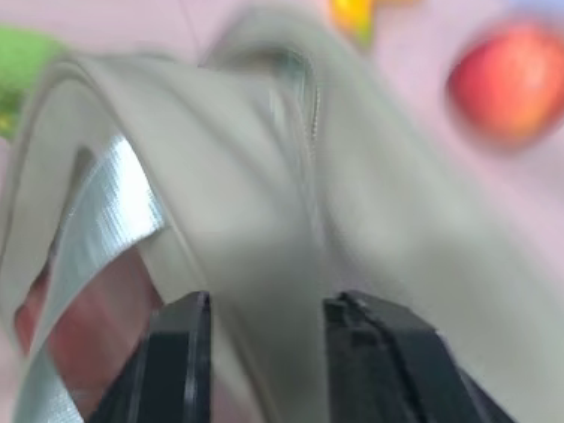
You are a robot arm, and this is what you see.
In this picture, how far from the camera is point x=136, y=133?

The camera is 119 mm from point x=136, y=133.

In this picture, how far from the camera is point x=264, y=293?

The camera is 109 mm from point x=264, y=293.

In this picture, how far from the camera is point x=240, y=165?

The camera is 125 mm from point x=240, y=165.

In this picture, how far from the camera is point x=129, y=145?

The camera is 120 mm from point x=129, y=145.

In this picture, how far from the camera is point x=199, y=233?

The camera is 110 mm from point x=199, y=233.

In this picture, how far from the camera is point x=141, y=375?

The camera is 71 mm from point x=141, y=375.

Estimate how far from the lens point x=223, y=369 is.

The depth is 102 mm.

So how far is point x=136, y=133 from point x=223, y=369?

Roughly 50 mm.

